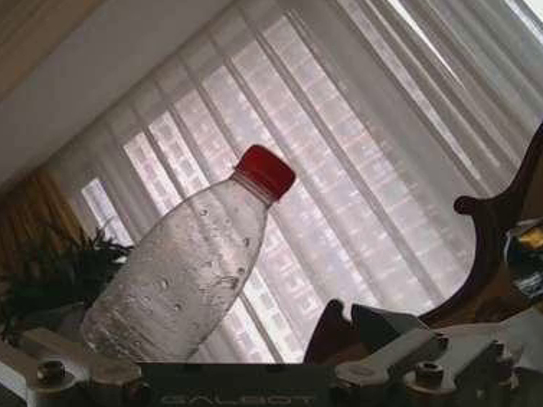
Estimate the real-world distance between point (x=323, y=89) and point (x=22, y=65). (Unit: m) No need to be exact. ~1.3 metres
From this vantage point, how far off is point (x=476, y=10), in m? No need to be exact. ~2.5 metres
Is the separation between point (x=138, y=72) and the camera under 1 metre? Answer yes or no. no
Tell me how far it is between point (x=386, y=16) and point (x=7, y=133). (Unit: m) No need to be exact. ~1.8 metres
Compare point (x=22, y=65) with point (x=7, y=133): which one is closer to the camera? point (x=22, y=65)
